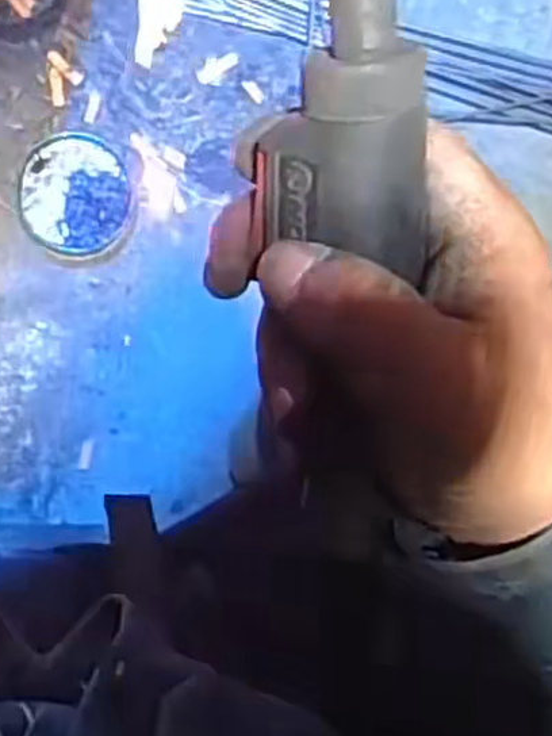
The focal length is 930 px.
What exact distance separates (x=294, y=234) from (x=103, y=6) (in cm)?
63.7

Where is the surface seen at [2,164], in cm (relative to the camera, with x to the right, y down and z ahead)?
(-23.2, -17.2, 77.9)

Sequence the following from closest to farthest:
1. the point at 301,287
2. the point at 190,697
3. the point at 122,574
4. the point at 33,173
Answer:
1. the point at 301,287
2. the point at 190,697
3. the point at 122,574
4. the point at 33,173

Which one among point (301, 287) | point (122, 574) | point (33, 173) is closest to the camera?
point (301, 287)

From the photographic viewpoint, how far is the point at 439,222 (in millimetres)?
230

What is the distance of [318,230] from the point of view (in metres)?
0.23

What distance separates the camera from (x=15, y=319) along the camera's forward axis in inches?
31.04

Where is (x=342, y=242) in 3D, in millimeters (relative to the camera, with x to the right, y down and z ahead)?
(16, -30, 223)

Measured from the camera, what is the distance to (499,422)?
0.22 m

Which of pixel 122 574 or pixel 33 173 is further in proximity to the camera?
pixel 33 173

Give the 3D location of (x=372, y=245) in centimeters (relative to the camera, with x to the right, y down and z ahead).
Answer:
(2.2, -2.8, 22.1)

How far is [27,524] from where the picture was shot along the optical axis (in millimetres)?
797

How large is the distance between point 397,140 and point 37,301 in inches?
24.43

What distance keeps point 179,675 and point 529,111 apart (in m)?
0.67

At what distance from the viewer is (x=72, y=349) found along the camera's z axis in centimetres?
79.6

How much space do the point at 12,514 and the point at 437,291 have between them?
645 millimetres

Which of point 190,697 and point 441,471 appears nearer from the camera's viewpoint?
point 441,471

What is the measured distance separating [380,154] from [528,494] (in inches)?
3.55

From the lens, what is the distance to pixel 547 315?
22.5 centimetres

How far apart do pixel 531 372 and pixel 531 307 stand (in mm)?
15

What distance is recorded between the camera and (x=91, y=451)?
802mm

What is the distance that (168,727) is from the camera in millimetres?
299

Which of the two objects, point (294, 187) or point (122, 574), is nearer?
point (294, 187)
